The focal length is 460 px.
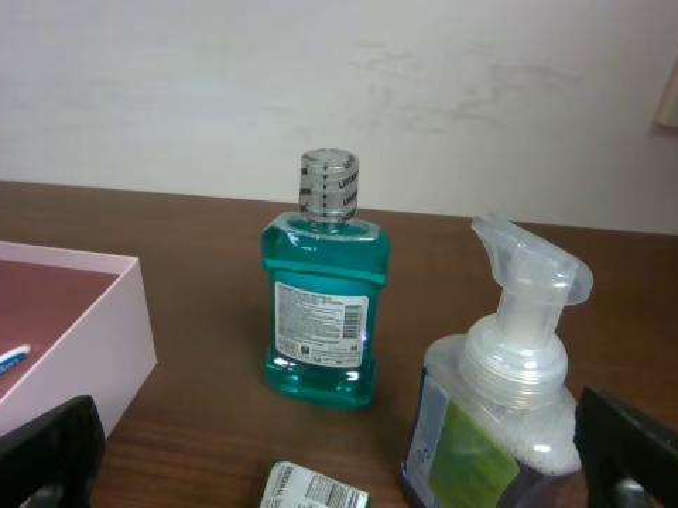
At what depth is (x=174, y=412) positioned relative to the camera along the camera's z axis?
30.7 centimetres

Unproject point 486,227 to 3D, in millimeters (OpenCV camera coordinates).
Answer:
(63, -11, 197)

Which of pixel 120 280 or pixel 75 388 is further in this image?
pixel 120 280

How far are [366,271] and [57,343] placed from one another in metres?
0.165

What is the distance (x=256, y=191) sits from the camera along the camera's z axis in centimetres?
63.0

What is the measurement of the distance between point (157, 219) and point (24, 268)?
0.861 ft

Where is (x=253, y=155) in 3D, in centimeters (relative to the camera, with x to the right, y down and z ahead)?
(-11.4, -13.1, 60.6)

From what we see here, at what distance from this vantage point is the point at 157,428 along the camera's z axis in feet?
0.971

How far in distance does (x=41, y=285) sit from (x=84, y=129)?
365mm

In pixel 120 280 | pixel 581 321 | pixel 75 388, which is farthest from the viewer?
pixel 581 321

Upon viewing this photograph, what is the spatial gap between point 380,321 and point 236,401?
5.95 inches

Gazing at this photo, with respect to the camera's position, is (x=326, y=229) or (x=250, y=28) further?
(x=250, y=28)

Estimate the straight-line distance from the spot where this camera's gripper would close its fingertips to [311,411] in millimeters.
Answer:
235

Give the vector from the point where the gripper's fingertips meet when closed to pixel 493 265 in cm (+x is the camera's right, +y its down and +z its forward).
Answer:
(6.7, -3.0, 9.6)

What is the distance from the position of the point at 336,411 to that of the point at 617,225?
50.3 cm

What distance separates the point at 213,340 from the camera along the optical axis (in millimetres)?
376

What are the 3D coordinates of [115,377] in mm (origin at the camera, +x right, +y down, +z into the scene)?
(-142, 78, 284)

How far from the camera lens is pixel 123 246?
0.502 m

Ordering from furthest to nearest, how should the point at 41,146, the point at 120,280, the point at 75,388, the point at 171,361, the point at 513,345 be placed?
1. the point at 41,146
2. the point at 171,361
3. the point at 120,280
4. the point at 75,388
5. the point at 513,345

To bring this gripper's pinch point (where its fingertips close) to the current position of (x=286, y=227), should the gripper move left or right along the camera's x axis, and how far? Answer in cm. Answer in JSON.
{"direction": "left", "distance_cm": 2.7}

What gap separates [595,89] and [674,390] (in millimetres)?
346

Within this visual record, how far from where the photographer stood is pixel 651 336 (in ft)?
1.384

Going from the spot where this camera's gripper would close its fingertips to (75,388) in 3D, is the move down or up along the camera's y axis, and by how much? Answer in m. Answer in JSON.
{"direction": "down", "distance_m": 0.039}

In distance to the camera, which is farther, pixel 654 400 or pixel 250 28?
pixel 250 28

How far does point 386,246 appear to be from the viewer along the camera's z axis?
259 millimetres

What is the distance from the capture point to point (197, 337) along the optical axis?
0.376 metres

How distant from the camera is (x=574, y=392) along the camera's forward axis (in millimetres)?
351
